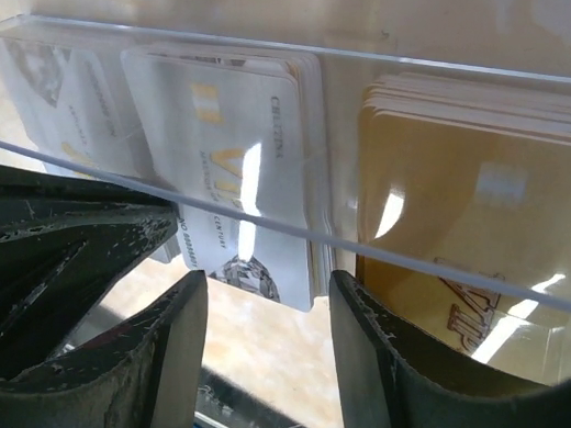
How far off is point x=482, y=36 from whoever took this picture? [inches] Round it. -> About 4 in
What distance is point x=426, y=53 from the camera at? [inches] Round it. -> About 4 in
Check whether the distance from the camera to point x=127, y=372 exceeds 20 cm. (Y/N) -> N
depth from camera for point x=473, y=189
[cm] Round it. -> About 9 cm
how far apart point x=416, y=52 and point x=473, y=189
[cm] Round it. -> About 4 cm
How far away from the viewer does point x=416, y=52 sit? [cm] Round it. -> About 11 cm
